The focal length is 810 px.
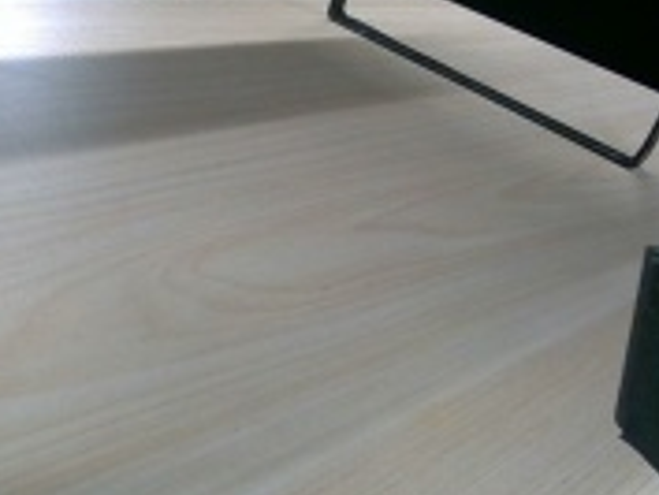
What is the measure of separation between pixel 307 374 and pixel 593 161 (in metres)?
0.269

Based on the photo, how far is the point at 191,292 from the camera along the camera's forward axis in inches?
8.93

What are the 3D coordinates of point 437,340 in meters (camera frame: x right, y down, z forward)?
(0.030, 0.027, 0.245)

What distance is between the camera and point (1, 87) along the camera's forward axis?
0.297 m

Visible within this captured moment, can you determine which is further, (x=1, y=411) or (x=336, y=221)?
(x=336, y=221)

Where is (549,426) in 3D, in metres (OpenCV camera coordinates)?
(0.056, 0.047, 0.227)

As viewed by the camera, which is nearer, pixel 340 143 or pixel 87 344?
pixel 87 344

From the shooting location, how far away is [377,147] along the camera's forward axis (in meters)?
0.362

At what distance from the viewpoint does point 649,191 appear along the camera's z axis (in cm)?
41.5

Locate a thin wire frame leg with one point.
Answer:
[485,91]

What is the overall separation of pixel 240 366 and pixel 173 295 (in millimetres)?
31

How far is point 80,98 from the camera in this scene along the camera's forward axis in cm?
31.1

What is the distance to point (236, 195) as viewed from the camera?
0.932 feet

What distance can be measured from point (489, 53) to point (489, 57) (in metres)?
0.014

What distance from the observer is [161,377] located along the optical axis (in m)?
0.193

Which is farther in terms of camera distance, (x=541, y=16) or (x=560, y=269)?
(x=541, y=16)

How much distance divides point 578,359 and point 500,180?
0.126 meters

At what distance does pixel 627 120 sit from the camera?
0.506m
